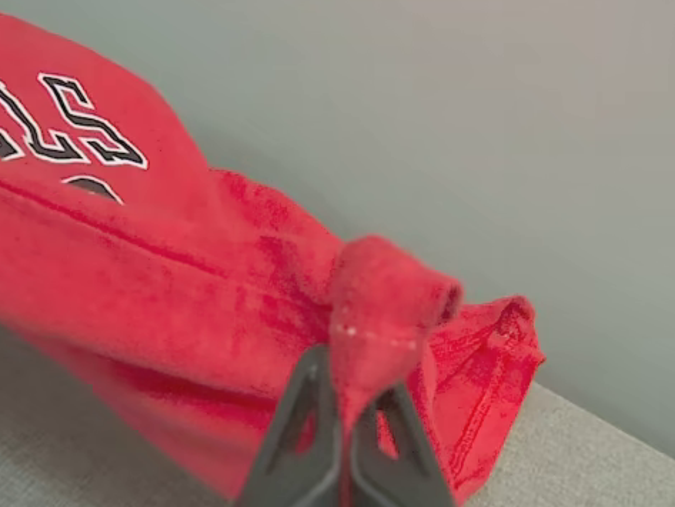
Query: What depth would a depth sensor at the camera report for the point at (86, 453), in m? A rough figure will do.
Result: approximately 0.24 m
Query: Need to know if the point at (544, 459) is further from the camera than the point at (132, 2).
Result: nope
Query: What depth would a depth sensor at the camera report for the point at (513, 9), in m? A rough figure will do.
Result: approximately 0.41 m
